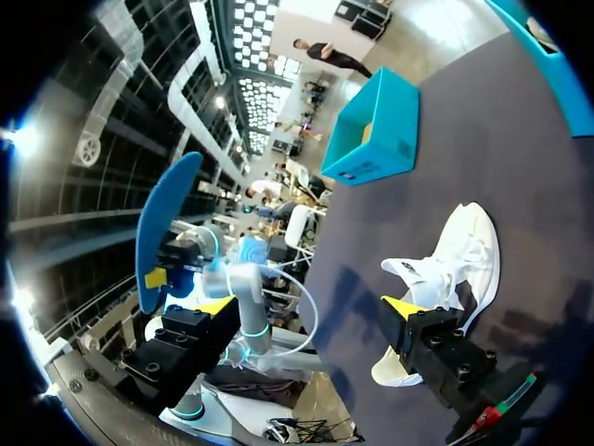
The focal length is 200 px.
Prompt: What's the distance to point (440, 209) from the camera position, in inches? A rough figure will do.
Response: 13 inches

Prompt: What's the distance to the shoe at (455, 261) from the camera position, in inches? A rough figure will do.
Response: 7 inches

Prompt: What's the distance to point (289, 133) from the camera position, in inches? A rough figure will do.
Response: 268 inches

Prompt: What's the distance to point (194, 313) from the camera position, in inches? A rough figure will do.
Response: 3 inches

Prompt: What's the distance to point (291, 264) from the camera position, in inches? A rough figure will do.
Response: 113 inches

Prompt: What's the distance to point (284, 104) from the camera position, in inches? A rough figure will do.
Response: 242 inches

